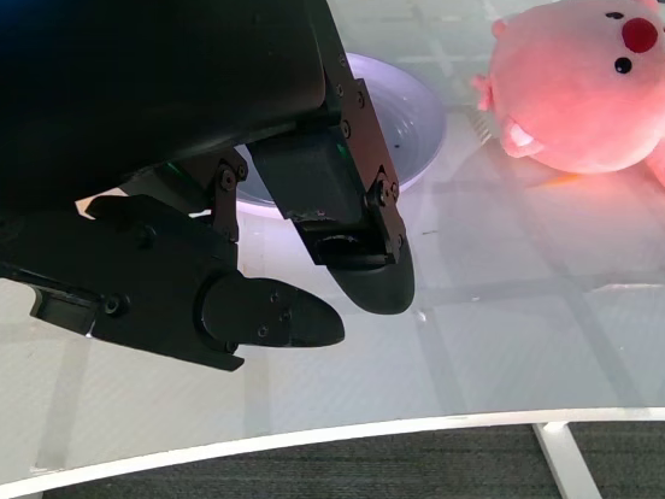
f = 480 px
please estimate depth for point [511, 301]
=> About 261 mm
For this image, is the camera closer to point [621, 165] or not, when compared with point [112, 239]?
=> No
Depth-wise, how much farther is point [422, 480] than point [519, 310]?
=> About 658 mm
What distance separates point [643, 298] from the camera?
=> About 266 mm
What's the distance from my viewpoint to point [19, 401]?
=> About 216 mm
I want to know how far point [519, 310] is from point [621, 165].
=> About 117 mm
